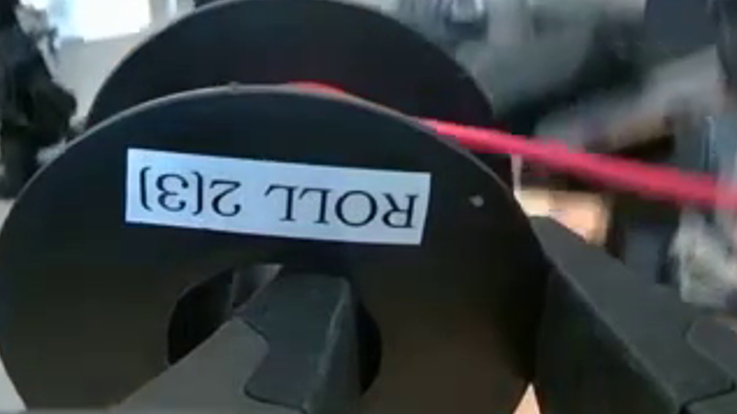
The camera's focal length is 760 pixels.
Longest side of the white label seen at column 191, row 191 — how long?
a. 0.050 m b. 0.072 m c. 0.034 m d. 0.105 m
c

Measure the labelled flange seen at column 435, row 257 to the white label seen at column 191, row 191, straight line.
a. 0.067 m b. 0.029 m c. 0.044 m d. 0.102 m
b

